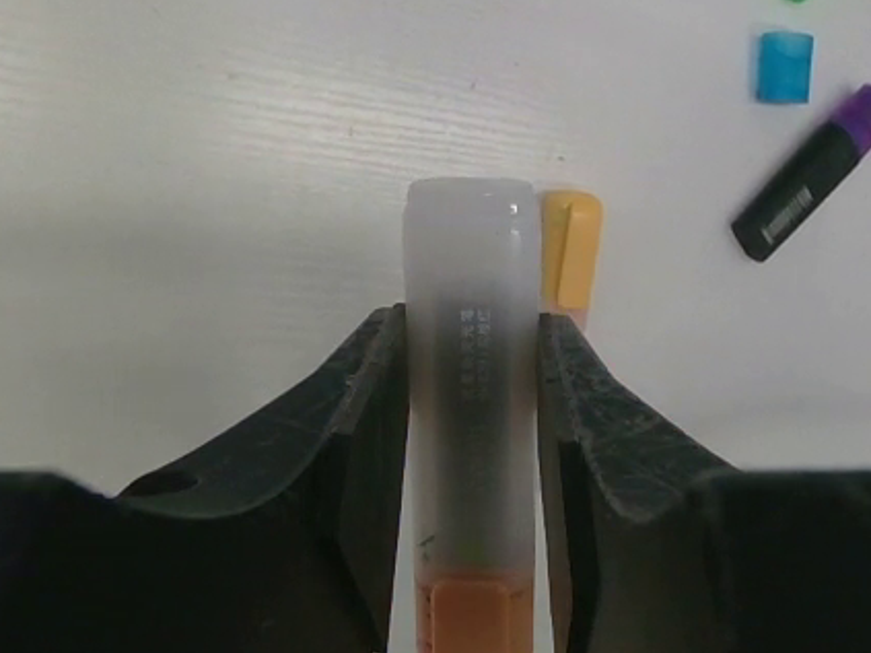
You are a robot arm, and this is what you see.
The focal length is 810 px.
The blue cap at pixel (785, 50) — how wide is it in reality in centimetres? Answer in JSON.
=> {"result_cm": 2.4}
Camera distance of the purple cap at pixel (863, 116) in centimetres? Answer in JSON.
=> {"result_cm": 37.9}
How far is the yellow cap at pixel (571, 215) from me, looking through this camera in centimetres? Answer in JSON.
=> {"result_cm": 30.5}
